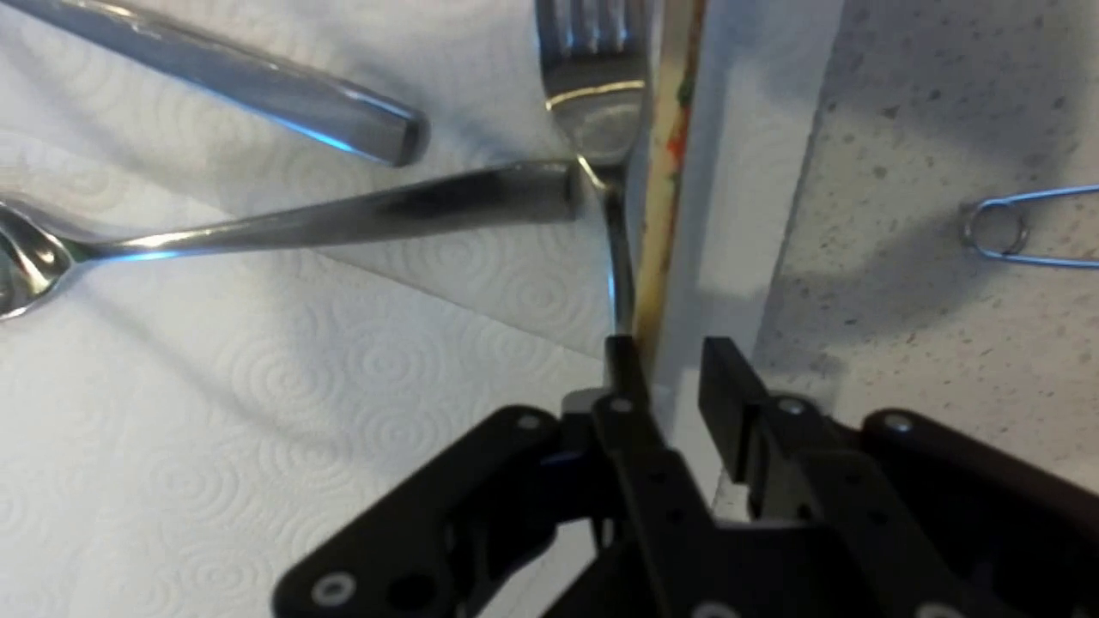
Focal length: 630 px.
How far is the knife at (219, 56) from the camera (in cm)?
14.6
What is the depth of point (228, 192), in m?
0.167
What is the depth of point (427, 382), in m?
0.200
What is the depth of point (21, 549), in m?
0.207
